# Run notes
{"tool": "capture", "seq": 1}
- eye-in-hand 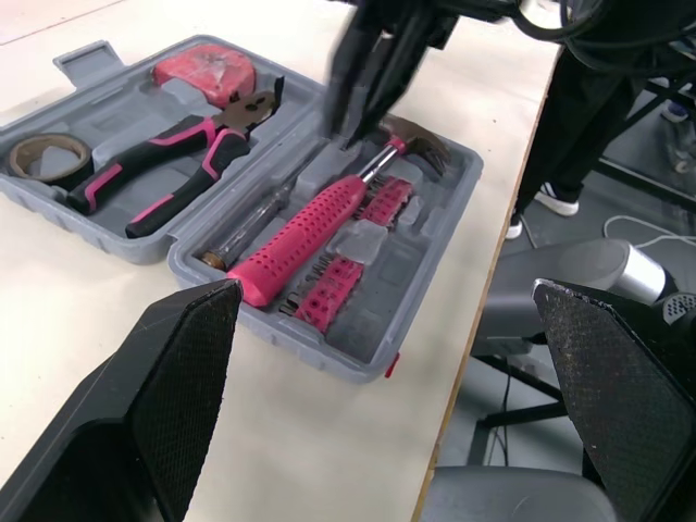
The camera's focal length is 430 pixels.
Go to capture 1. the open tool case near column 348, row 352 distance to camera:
8.1 in
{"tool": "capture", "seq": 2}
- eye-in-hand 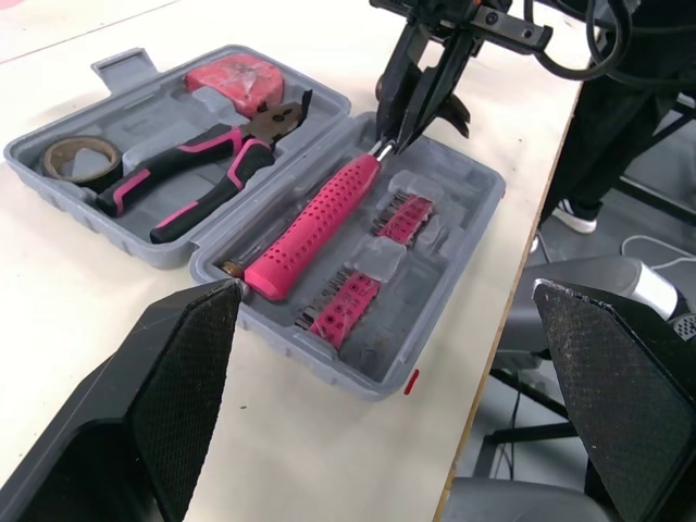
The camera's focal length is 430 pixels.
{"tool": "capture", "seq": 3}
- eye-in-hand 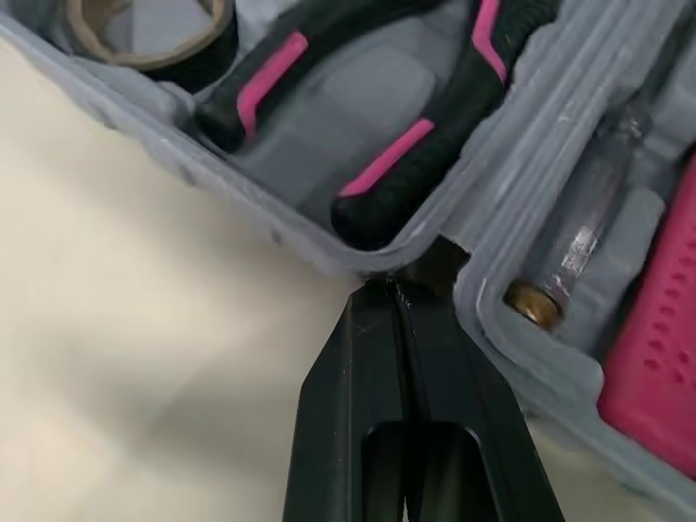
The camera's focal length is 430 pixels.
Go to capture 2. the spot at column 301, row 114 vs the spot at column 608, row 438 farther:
the spot at column 301, row 114
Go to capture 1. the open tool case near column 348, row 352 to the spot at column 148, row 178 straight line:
6.0 in
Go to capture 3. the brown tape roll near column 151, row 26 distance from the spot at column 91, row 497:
4.3 in
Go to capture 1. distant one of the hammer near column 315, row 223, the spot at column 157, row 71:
the spot at column 157, row 71
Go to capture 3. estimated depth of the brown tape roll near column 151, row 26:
4.3 in
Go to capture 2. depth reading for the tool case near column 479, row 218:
10.9 in
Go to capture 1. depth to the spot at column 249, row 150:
10.7 in
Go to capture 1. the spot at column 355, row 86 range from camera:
8.1 in
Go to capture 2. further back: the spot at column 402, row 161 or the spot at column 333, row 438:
the spot at column 402, row 161
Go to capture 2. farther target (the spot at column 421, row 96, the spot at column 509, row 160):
the spot at column 509, row 160
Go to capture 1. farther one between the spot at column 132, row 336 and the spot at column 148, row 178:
the spot at column 148, row 178
